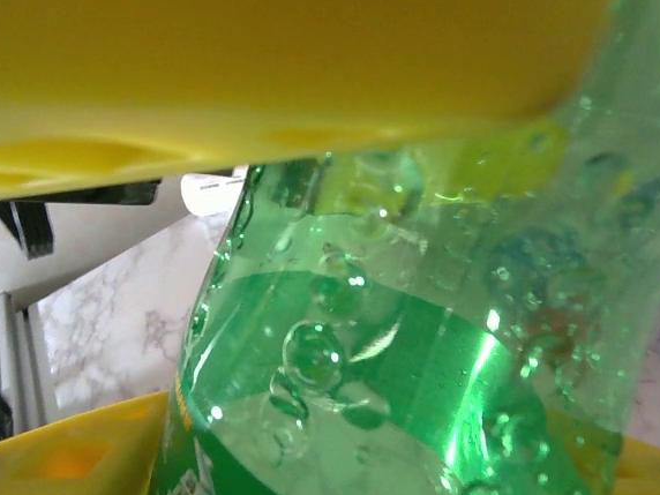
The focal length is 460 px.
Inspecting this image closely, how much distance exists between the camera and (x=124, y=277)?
22.79 inches

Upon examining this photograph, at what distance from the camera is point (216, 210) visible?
0.619 metres

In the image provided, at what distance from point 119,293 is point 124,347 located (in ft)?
0.341

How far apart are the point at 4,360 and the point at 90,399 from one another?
0.171 m

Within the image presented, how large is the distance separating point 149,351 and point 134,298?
0.345ft

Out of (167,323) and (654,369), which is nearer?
(654,369)

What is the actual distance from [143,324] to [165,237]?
0.572 ft

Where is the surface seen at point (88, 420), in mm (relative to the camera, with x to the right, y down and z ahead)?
(-41, 30, 77)

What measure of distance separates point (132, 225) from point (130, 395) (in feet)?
1.161

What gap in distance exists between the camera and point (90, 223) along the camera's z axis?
26.12 inches

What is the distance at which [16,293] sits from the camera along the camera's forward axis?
0.642 metres

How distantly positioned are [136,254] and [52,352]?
166 millimetres

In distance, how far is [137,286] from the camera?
0.554 m

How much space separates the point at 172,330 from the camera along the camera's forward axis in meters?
0.474

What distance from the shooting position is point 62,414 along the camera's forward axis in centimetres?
42.4

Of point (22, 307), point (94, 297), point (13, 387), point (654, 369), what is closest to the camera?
point (654, 369)

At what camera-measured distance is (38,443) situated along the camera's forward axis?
6.9 cm

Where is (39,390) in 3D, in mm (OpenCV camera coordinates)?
(-300, 148, 463)

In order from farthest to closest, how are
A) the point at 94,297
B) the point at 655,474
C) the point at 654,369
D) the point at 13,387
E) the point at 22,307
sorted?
the point at 22,307 → the point at 94,297 → the point at 13,387 → the point at 654,369 → the point at 655,474

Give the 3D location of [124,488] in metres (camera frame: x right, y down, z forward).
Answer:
(-0.029, 0.034, 0.063)

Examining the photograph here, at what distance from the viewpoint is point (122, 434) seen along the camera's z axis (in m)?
0.071

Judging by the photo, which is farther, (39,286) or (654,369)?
(39,286)
